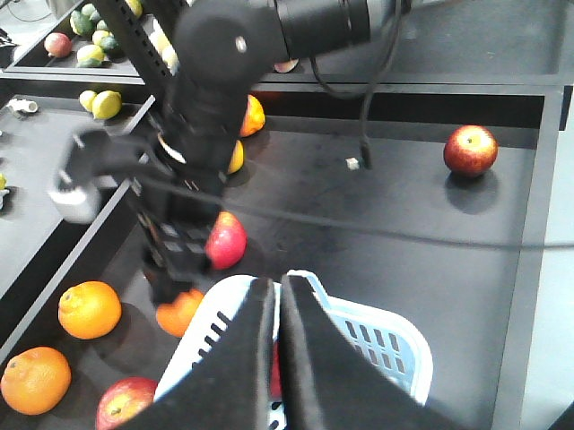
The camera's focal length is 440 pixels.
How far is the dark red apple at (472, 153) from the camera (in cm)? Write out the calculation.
True size ≈ 7.4 cm
Opposite edges: (452, 133), (488, 168)
Apparent size = √((488 - 452)² + (168 - 133)²) = 50 px
Depth = focal length · true size / apparent size = 440 · 7.4 / 50 = 65.1 cm
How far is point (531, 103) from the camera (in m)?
0.689
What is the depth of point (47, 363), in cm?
68.0
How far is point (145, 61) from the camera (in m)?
0.918
